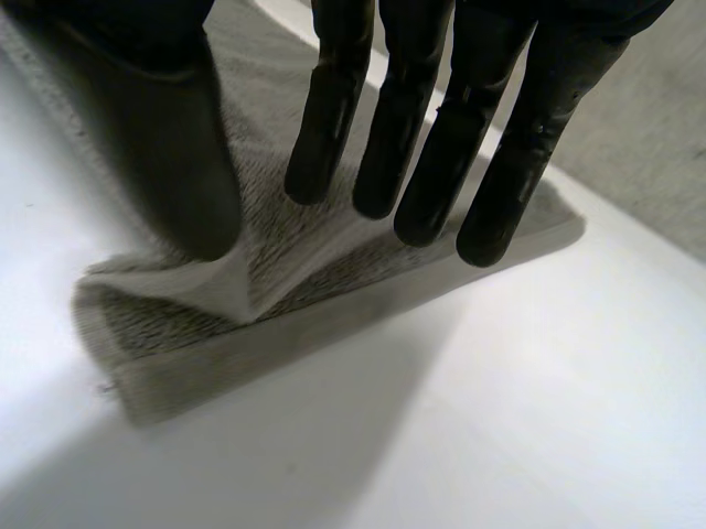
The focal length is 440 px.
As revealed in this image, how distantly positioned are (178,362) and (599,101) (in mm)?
624

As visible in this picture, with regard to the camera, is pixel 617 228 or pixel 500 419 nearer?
pixel 500 419

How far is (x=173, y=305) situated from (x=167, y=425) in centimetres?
4.4

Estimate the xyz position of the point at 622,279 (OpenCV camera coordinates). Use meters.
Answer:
(0.233, 0.016, 0.367)

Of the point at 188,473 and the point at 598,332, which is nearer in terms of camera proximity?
the point at 188,473

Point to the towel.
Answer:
(331,276)

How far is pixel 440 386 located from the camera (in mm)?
181

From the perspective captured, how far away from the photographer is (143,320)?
0.476 ft

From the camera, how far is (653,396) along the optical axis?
247 mm

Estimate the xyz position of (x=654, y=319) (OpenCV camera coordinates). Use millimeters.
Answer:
(236, 45, 332)

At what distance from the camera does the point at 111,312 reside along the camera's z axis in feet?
0.47

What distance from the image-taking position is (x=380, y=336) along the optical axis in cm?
18.7

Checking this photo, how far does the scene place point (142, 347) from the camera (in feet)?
0.45

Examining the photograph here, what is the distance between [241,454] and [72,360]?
0.06 metres

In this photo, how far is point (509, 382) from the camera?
201 mm

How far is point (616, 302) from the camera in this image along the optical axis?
32.3cm

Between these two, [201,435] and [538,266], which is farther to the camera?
[538,266]

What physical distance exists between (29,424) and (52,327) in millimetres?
30
